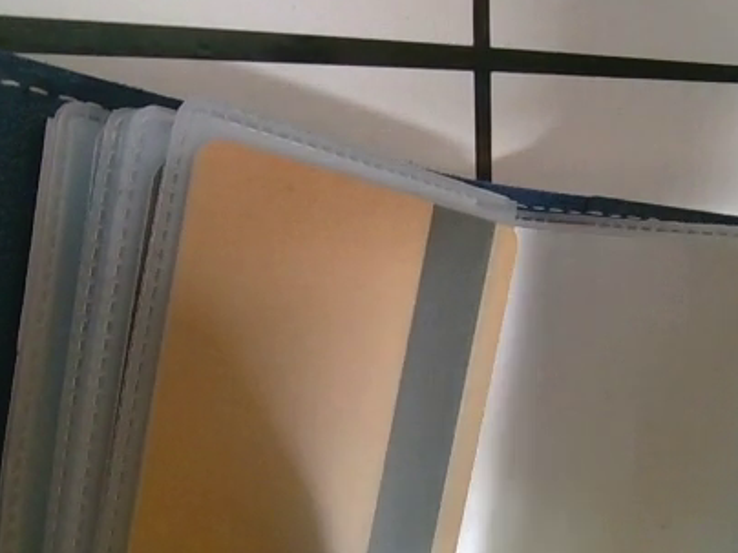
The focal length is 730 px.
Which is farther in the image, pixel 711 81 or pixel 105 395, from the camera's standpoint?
pixel 711 81

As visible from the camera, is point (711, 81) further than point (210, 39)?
Yes

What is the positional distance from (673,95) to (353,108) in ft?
0.277

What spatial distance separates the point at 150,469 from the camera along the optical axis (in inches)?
3.09

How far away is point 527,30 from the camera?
13.1 centimetres

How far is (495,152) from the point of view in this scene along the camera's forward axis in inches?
5.09

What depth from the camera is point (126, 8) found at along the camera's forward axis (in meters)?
0.089

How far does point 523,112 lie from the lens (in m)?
0.133

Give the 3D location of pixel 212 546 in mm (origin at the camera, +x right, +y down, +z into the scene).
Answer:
(-19, 33, 85)

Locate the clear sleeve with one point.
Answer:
(461, 353)

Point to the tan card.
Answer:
(278, 389)

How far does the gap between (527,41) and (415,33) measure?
26mm

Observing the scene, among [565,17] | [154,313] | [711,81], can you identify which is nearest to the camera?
[154,313]

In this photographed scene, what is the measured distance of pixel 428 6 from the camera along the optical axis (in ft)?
0.386

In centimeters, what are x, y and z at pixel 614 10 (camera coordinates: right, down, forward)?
(4.7, -5.1, 14.5)

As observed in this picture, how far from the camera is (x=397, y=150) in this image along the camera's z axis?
0.381ft

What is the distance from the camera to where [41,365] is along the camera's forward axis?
0.265 feet

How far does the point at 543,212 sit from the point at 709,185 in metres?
0.062
